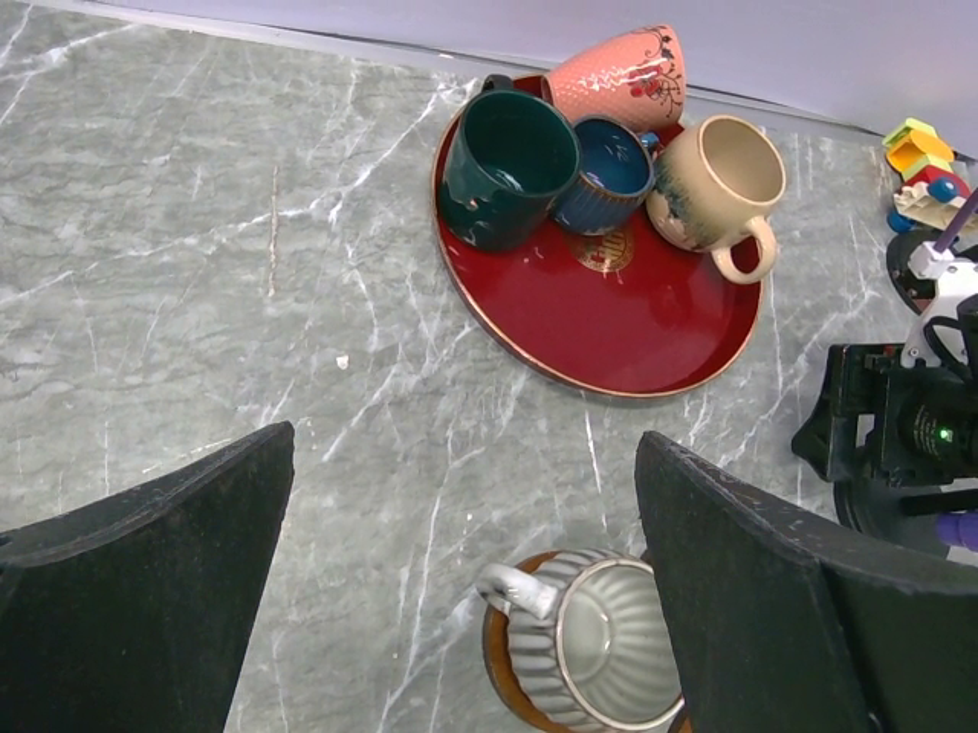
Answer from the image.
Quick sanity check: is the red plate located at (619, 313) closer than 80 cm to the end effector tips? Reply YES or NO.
YES
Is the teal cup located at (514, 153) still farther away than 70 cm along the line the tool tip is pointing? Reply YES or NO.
NO
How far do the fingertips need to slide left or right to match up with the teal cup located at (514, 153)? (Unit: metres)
0.022 m to the right to line up with the teal cup located at (514, 153).
